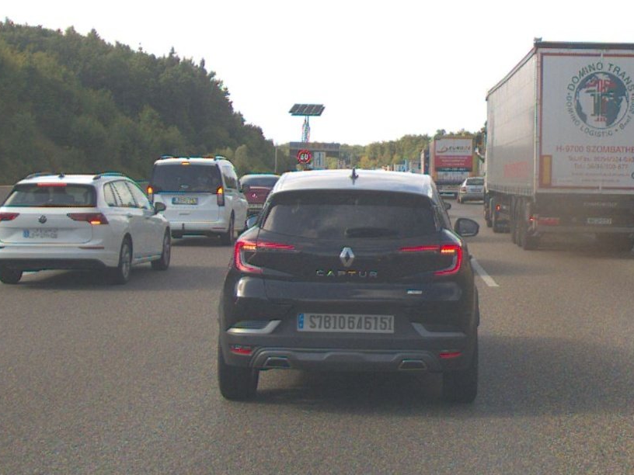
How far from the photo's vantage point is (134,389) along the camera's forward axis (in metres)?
9.14

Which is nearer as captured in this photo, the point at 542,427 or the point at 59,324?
the point at 542,427

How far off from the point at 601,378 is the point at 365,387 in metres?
2.02

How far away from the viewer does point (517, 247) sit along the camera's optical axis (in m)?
27.5

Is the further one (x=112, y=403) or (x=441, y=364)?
(x=112, y=403)

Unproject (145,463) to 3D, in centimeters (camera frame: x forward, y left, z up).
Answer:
(711, 94, -119)

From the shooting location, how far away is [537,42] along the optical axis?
23.6 m

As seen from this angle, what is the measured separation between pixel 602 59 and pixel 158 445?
17.8m

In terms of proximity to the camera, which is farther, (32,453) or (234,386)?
(234,386)

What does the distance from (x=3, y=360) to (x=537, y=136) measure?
1507cm

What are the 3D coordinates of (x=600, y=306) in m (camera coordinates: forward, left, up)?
(15.03, -3.44, -0.81)

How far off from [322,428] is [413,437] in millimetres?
591

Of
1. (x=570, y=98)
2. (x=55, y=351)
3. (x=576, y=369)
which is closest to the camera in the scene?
(x=576, y=369)

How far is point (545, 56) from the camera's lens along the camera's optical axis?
77.2 ft

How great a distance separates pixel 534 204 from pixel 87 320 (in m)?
13.8

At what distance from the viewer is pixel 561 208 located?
24.5 meters

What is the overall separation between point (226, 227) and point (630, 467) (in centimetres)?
2045

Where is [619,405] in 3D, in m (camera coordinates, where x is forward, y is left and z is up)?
(8.59, -2.09, -1.11)

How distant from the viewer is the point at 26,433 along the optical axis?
7709 mm

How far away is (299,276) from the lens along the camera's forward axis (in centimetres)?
804

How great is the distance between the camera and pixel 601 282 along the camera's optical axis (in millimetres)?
18330

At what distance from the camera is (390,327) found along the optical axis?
801 cm

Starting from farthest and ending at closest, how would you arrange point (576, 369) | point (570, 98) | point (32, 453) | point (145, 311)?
1. point (570, 98)
2. point (145, 311)
3. point (576, 369)
4. point (32, 453)
